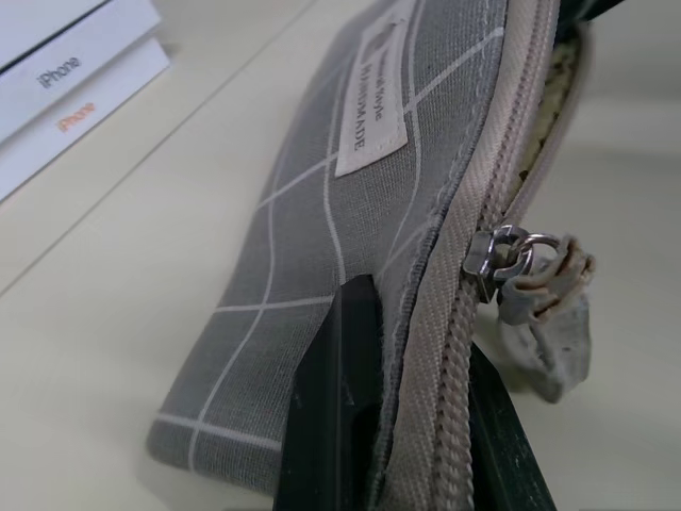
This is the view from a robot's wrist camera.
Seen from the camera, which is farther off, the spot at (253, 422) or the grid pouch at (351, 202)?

the grid pouch at (351, 202)

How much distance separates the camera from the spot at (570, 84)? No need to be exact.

about 10 centimetres

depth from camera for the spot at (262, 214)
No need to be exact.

about 17 centimetres

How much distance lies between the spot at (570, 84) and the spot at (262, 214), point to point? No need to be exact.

about 11 centimetres

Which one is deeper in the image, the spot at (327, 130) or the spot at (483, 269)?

the spot at (327, 130)

